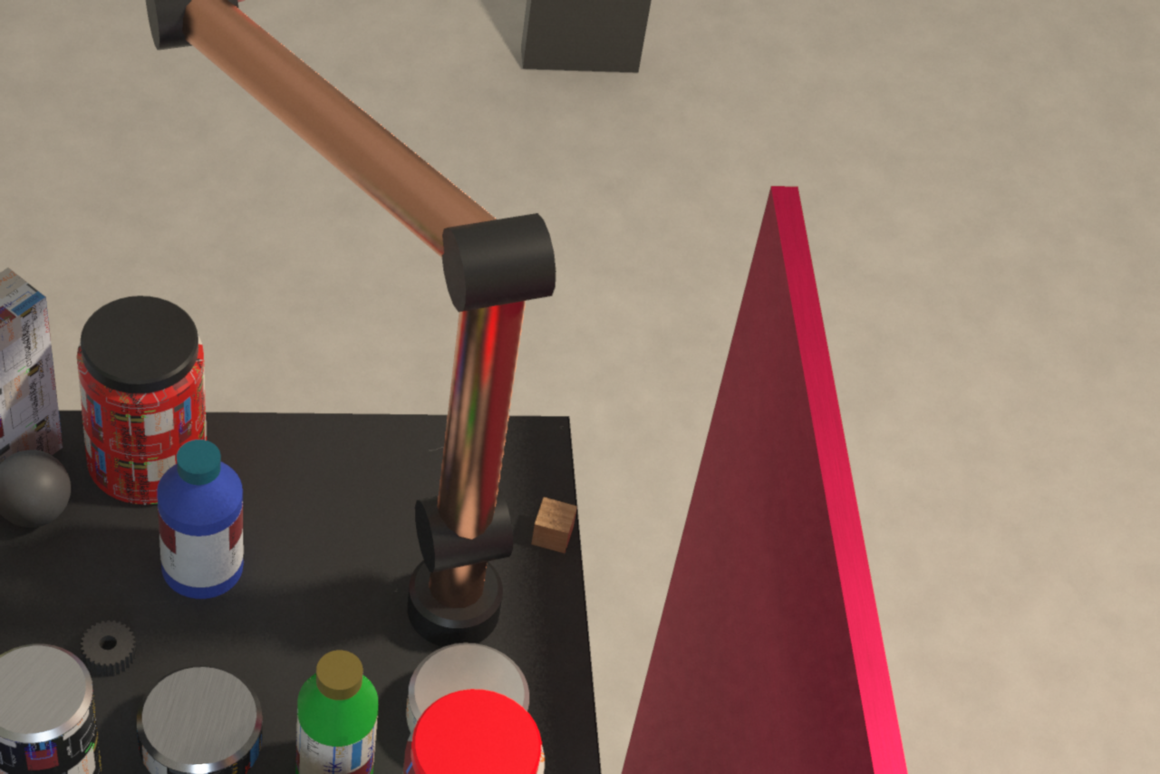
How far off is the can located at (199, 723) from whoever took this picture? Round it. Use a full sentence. The depth of the can located at (199, 723) is 1.5 meters.
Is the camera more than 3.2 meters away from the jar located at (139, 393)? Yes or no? No
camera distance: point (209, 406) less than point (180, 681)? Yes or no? No
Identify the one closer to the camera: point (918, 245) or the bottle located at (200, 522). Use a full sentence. From the camera's viewpoint, the closer of point (918, 245) and the bottle located at (200, 522) is the bottle located at (200, 522).
